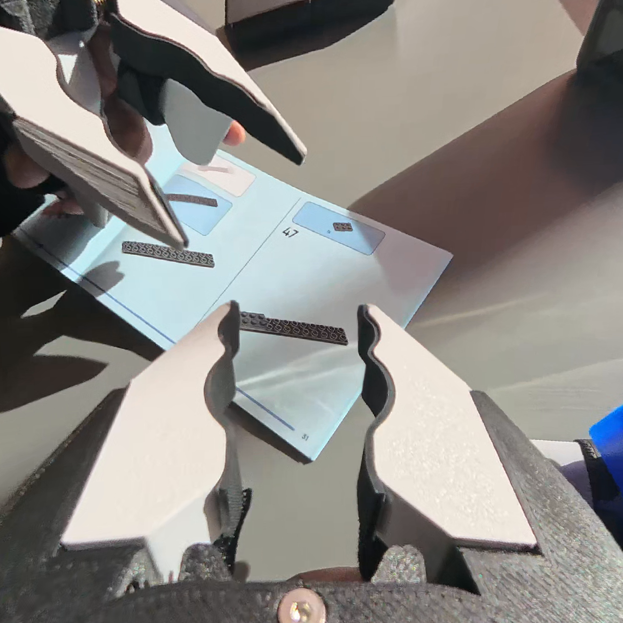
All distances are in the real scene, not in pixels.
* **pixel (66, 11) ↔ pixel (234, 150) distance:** 12 centimeters
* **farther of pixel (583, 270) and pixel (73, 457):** Pixel (583, 270)
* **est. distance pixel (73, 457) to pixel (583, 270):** 22 centimeters
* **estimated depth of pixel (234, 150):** 28 centimeters
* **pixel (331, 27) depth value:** 33 centimeters
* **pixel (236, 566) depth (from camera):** 16 centimeters
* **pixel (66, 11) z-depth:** 17 centimeters
